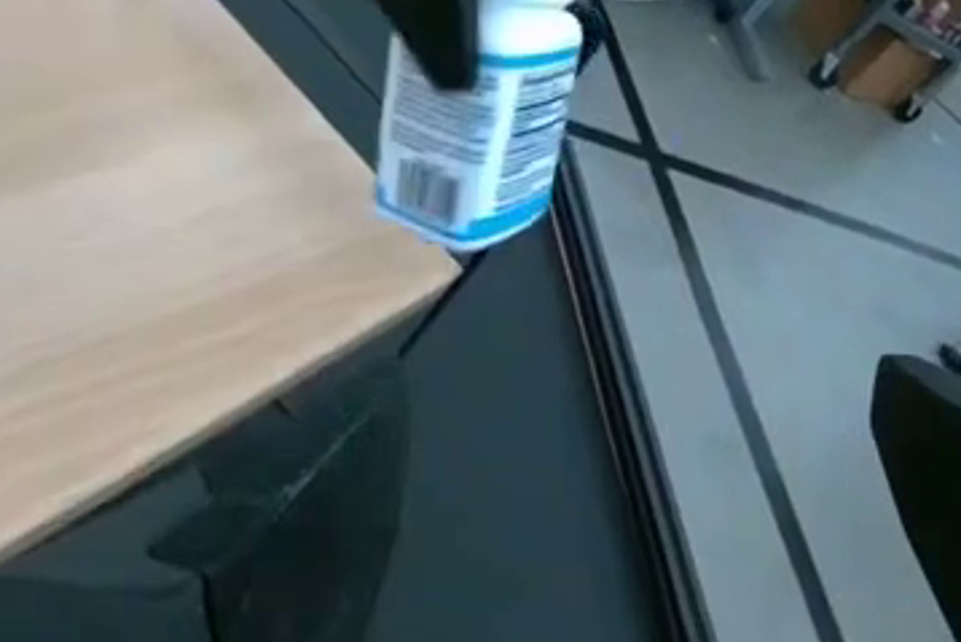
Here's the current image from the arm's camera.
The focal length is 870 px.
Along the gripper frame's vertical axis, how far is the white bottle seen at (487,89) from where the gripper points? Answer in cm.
1.5 up
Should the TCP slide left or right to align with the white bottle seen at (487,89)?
left
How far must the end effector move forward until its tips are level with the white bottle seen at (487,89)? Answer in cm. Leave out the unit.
11.7
